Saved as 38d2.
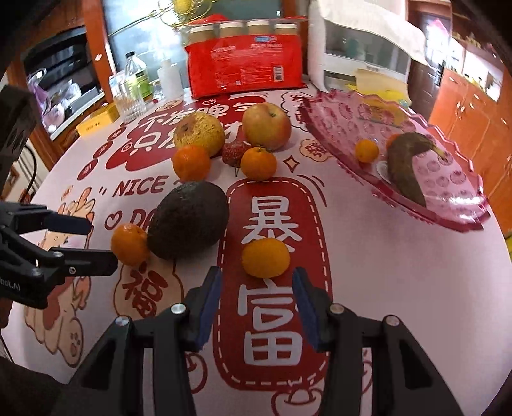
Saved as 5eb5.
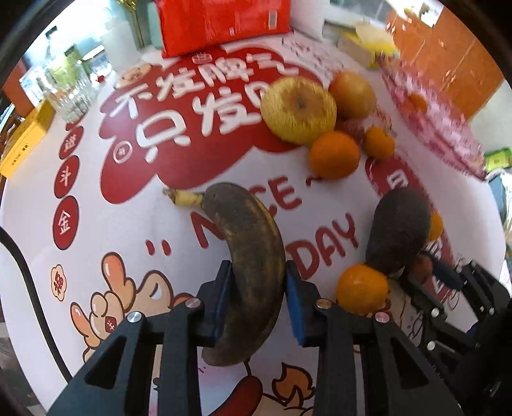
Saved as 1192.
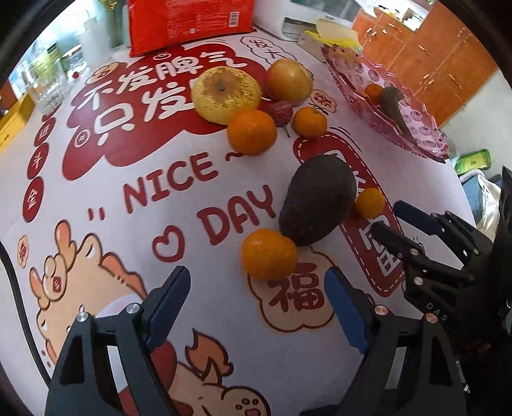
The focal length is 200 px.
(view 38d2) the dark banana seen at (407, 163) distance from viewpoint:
16 cm
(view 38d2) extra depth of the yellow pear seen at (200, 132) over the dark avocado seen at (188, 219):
7 cm
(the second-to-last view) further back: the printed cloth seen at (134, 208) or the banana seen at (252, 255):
the printed cloth
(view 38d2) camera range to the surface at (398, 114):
23 cm
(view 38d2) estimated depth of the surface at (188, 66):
34 cm
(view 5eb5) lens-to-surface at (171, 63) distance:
24 cm
